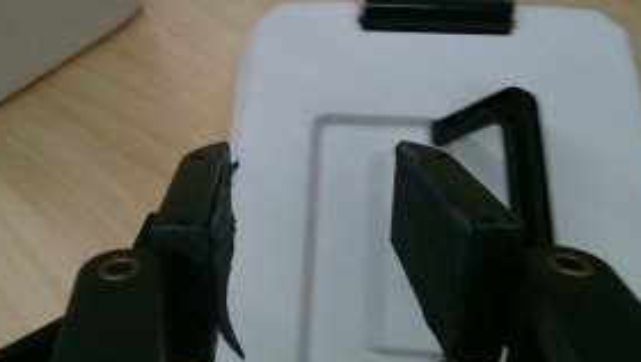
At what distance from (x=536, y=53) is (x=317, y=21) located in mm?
99

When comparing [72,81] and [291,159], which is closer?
[291,159]

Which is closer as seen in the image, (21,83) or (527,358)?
(527,358)

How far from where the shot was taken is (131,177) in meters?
0.235

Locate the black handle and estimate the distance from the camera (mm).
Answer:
[525, 161], 172 mm

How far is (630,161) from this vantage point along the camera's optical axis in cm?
21.6

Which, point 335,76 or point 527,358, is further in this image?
point 335,76

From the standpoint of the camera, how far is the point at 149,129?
24.2 centimetres

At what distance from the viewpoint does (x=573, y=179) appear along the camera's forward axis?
21.3 cm

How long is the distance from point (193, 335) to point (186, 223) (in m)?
0.018

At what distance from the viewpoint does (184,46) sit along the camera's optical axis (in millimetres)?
256

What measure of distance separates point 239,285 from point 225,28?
0.138 meters

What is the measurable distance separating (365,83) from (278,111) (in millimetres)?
41

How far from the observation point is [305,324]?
19.9cm

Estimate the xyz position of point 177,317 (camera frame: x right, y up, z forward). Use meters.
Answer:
(-0.022, -0.021, 0.076)

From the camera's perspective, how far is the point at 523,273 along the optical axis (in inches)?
2.94

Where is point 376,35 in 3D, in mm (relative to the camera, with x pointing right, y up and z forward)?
(25, 67, 229)

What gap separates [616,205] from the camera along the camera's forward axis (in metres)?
0.211
